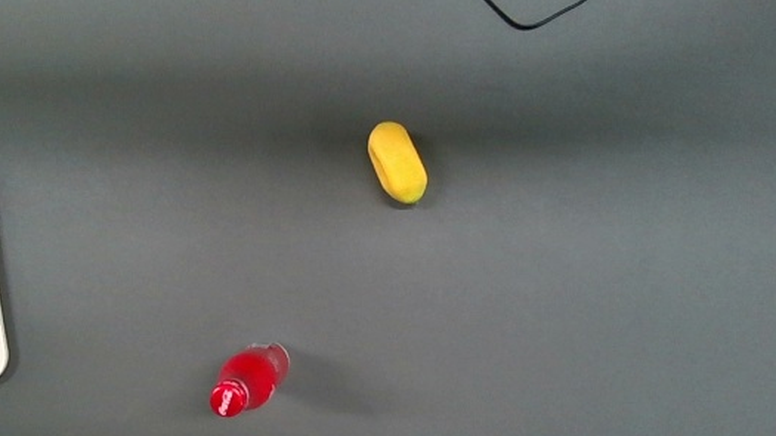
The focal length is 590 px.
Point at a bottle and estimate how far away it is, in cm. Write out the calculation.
Location: (247, 382)
Edges: (225, 362), (271, 397)
Size in the image = √((271 - 225)² + (397 - 362)²) = 58 px
Real size ≈ 5.3 cm
Distance = focal length × real size / size in the image = 590 × 5.3 / 58 = 53.9 cm
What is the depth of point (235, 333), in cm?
64.9
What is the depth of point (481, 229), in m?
0.62
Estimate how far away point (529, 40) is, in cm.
61.3
